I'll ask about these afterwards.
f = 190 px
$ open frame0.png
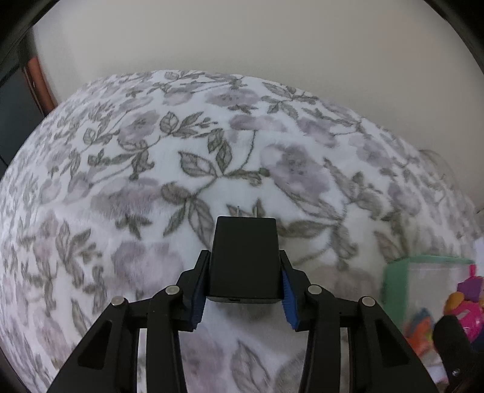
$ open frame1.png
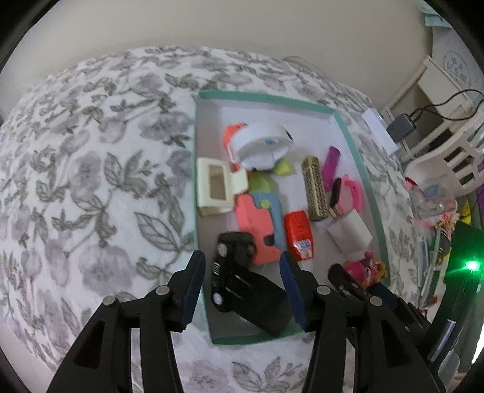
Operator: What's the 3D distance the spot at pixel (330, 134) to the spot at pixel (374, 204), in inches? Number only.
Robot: 5.4
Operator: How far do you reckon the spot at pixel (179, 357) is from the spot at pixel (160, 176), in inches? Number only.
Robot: 7.9
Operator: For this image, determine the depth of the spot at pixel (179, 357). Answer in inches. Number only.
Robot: 5.4
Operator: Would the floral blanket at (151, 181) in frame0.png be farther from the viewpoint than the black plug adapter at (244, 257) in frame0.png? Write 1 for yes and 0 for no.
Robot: 1
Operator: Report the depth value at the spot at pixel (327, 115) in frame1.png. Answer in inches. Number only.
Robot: 10.7
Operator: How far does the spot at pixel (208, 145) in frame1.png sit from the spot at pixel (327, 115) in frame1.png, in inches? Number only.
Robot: 8.5
